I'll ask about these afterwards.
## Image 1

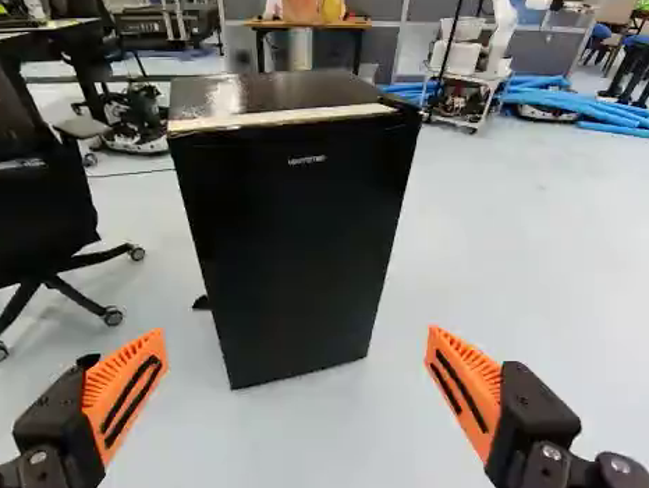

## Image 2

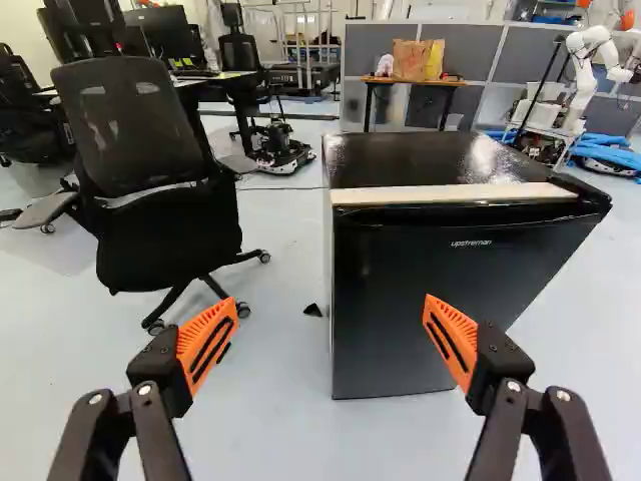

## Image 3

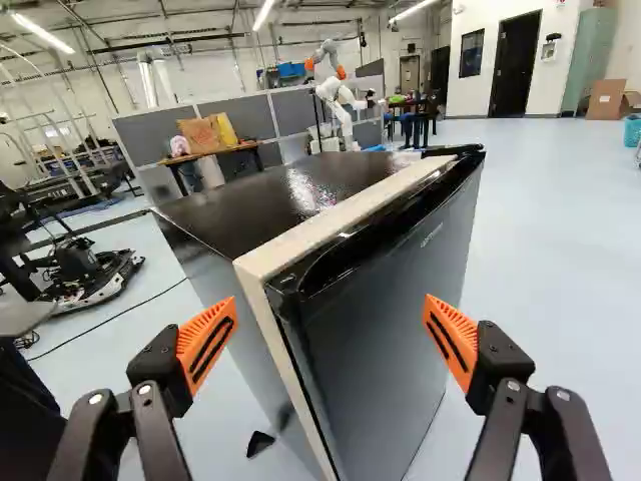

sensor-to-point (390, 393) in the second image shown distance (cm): 84
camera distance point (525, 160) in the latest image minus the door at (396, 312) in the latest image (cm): 253
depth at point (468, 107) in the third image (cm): 648
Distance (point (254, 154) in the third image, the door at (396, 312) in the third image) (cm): 287
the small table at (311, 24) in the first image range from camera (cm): 261
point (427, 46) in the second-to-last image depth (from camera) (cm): 211
